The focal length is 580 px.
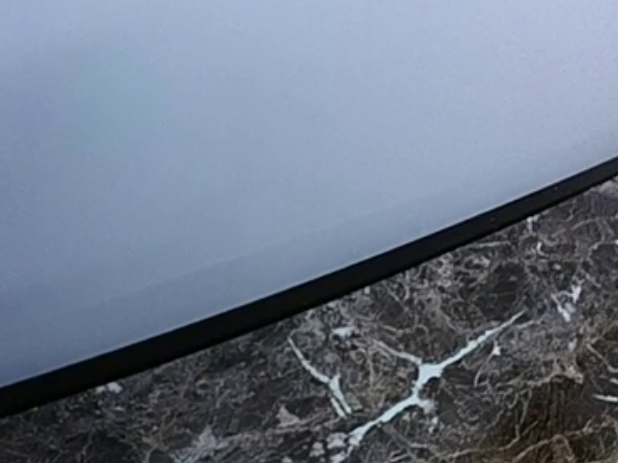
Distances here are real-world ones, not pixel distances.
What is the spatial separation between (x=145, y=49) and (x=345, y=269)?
25.7 cm

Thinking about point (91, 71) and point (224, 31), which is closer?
point (91, 71)

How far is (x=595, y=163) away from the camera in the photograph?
23.74 inches

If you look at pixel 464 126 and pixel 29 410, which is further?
pixel 464 126

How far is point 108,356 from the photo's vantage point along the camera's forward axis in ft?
1.263

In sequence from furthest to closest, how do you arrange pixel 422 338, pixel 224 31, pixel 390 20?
pixel 422 338, pixel 390 20, pixel 224 31

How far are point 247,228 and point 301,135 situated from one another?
74mm

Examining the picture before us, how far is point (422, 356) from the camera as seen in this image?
39.8 cm

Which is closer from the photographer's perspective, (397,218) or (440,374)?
(440,374)

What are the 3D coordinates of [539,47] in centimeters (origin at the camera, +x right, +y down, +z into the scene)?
(18.9, -14.5, 42.5)

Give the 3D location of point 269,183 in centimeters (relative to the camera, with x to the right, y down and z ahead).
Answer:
(-2.5, -3.1, 36.8)

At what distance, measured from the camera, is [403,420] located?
360 mm

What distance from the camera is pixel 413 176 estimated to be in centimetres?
44.0

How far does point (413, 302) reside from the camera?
17.00 inches

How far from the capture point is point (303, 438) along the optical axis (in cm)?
34.6

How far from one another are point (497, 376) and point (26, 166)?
334 millimetres

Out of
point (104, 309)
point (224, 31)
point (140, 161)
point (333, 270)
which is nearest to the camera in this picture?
point (224, 31)

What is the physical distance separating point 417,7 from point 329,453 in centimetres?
27.9

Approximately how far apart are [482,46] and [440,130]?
7.0cm

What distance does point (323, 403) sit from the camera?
0.365 meters

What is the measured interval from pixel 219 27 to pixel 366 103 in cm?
12.2

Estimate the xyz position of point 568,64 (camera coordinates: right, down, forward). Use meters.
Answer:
(0.231, -0.143, 0.459)

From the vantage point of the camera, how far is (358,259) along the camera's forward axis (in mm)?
471
